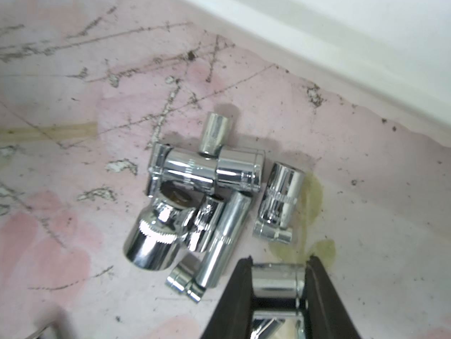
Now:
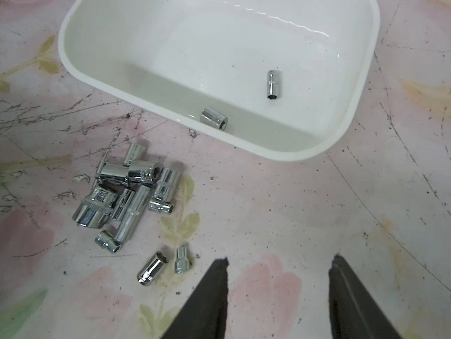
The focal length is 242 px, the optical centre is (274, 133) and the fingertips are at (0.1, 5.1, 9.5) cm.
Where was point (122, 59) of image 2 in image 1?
out of view
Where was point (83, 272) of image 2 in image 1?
[148, 320]
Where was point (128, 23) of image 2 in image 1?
out of view
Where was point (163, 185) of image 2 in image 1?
[279, 199]
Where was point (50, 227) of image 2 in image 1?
[82, 246]
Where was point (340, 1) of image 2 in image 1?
out of view
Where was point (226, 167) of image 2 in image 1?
[380, 165]
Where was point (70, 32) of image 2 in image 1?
out of view
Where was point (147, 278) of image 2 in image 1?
out of view
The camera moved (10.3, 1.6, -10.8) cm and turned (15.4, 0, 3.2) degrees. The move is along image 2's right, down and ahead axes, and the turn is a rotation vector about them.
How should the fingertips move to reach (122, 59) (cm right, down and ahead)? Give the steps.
Same point in image 1: out of view, so can't triangulate
Depth by eye ≈ 25.2 cm
Right of the camera ≈ -15.9 cm
Down from the camera ≈ -7.2 cm
Offset = (right, down, depth) − fingertips = (-15.9, -7.2, 25.2) − (0.1, 5.1, 9.5) = (-16.0, -12.3, 15.7) cm
Would closing now pinch that exact spot? no
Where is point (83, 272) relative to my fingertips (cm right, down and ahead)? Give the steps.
Same point in image 1: (148, 320)
Lens distortion: small
Corrected for the turn = (148, 320) rotated by (-15.4, 0, -3.2) degrees = (123, 466)
Disparity in y = 466 − 272 = 194 px
Pixels from centre = 466 − 133 = 333 px
Depth = (focal length × move down − pixels from centre × move ahead) / disparity = (242 × 1.6 − 333 × (-10.8)) / 194 = (387.2 − (-3596.4)) / 194 = 3983.6 / 194 = 20.5 cm
Right of the camera ≈ -16.3 cm
Down from the camera ≈ 10.9 cm
Offset = (right, down, depth) − fingertips = (-16.3, 10.9, 20.5) − (0.1, 5.1, 9.5) = (-16.4, 5.8, 11.0) cm
Would closing now pinch that exact spot? no
